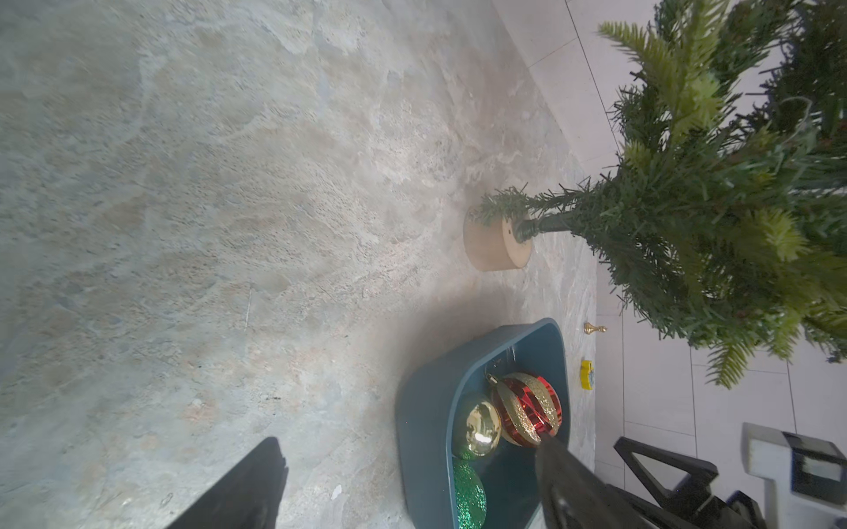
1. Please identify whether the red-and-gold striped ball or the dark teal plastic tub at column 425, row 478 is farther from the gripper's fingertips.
The red-and-gold striped ball.
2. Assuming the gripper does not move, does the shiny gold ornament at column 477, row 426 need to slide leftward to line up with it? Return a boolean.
True
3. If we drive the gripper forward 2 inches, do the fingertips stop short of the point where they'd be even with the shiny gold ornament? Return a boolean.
True
